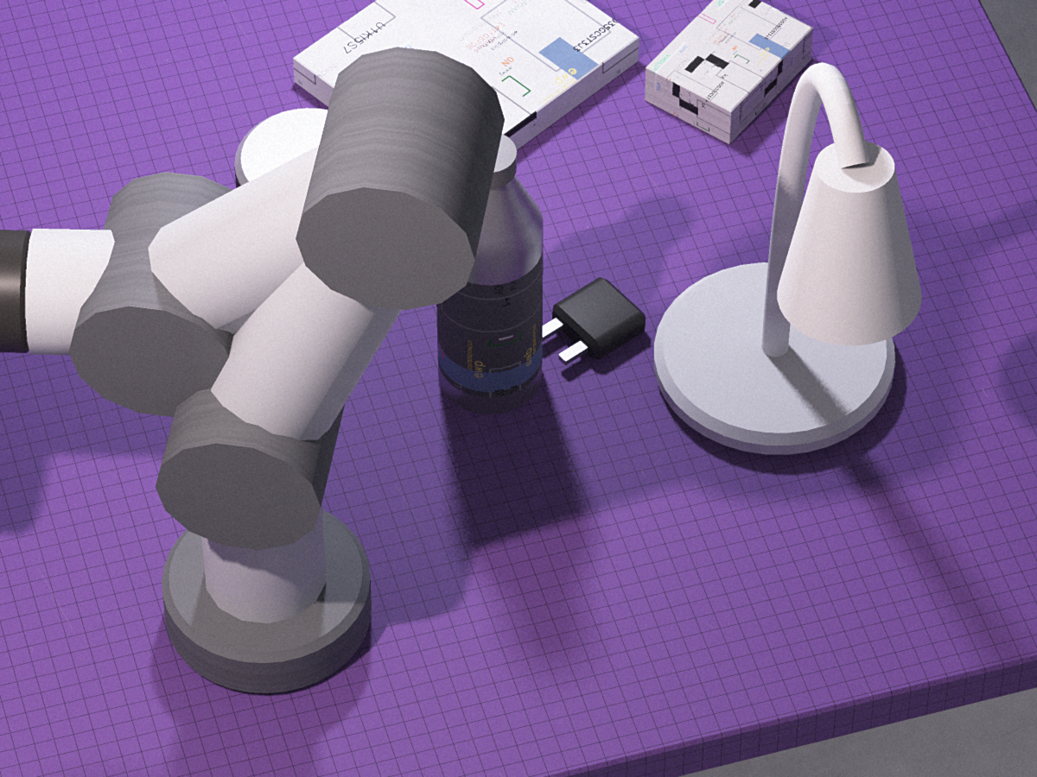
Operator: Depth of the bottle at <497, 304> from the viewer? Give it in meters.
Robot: 2.38 m
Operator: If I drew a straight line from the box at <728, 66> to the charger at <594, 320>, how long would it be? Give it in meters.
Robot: 0.21 m
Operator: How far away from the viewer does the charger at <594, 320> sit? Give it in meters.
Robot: 2.48 m
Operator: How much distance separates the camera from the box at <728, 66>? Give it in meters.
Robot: 2.59 m
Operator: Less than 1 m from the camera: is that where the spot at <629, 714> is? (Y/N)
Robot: N
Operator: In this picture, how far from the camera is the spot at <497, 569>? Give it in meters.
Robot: 2.38 m
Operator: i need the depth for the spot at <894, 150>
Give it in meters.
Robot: 2.58 m
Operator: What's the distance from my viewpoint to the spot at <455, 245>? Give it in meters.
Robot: 2.04 m
